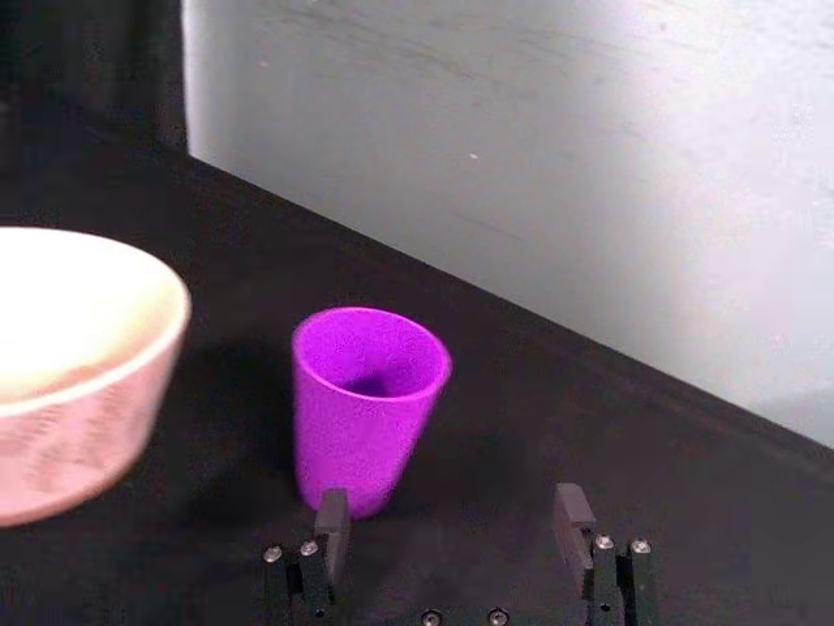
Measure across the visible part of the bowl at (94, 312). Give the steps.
True size ≈ 12.3 cm
Edges: (95, 236), (95, 496)
Size in pixels = 496 − 236 = 260 px
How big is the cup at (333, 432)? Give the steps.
True size ≈ 9.5 cm
Edges: (302, 497), (391, 314)
Size in pixels = √((391 − 302)² + (497 − 314)²) = 203 px
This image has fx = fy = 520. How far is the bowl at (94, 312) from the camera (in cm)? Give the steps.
Depth = focal length × true size / size in pixels = 520 × 12.3 / 260 = 24.6 cm
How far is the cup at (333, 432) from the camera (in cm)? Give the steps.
Depth = focal length × true size / size in pixels = 520 × 9.5 / 203 = 24.3 cm
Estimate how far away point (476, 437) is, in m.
0.311
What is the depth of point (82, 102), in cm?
81.3
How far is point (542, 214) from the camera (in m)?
0.723
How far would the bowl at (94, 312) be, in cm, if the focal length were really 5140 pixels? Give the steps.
Depth = focal length × true size / size in pixels = 5140 × 12.3 / 260 = 243.2 cm
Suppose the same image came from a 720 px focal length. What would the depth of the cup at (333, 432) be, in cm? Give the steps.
Depth = focal length × true size / size in pixels = 720 × 9.5 / 203 = 33.7 cm
